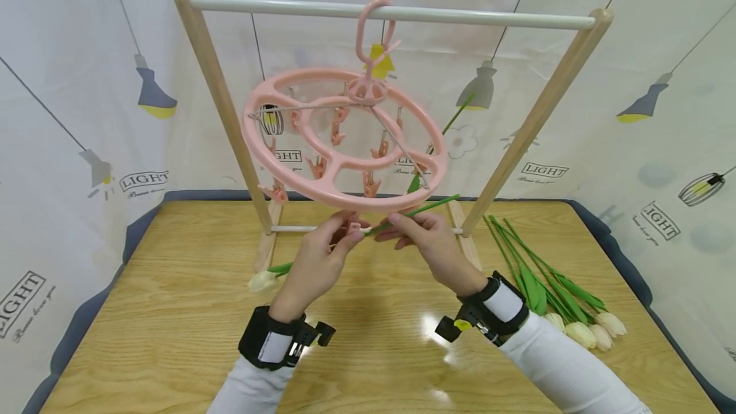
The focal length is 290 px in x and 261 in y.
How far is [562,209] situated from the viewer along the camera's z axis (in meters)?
0.707

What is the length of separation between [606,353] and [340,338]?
0.449 metres

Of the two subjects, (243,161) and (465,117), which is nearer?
(243,161)

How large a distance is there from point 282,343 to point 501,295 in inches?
9.57

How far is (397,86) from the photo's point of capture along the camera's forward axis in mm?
508

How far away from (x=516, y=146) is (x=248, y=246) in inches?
20.96

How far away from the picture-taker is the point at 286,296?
31.8 cm

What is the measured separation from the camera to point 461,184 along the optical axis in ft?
2.259

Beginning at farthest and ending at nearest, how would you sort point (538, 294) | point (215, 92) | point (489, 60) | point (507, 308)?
1. point (538, 294)
2. point (489, 60)
3. point (215, 92)
4. point (507, 308)

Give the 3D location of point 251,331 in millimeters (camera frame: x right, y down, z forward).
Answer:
(-126, 151, 316)

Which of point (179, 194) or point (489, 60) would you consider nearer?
point (489, 60)

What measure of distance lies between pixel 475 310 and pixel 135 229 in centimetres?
66.5

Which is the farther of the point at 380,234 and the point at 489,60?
the point at 489,60

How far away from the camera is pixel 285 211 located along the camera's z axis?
67.8 centimetres

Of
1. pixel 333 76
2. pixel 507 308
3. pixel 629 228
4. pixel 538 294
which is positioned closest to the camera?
pixel 507 308

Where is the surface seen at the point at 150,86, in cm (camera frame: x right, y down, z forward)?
(-33.1, -20.5, 44.0)

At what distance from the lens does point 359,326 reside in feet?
1.623

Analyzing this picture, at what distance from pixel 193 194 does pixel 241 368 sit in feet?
1.637

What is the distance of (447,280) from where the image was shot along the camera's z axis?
340 mm

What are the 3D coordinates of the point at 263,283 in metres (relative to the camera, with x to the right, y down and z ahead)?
(-0.145, 0.119, 0.405)

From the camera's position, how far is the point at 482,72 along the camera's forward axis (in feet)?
1.632

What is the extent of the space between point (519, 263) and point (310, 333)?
18.27 inches

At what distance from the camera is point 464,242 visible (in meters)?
0.624
